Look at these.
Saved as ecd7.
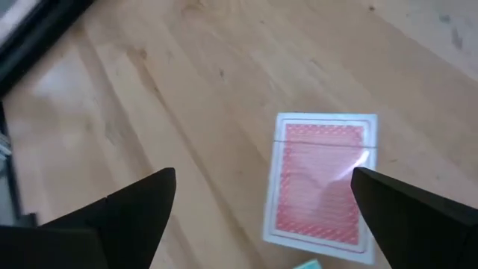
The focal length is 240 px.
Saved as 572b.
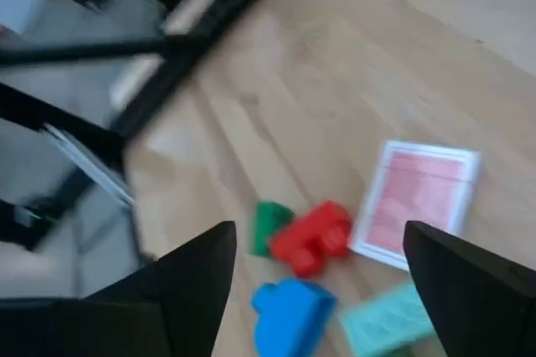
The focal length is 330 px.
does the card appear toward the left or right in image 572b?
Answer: right
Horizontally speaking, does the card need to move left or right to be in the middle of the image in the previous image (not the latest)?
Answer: left
